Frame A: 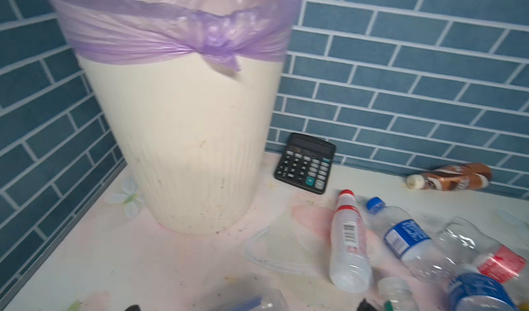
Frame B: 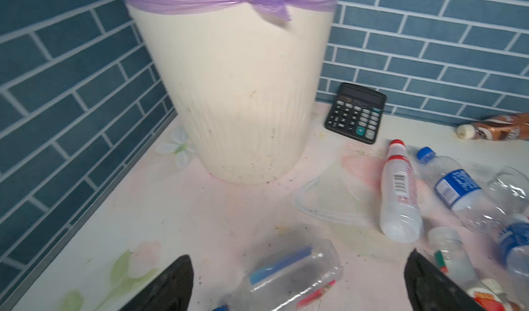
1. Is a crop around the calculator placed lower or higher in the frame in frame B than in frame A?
higher
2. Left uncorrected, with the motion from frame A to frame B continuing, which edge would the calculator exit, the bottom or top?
top
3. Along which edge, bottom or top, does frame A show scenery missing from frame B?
top
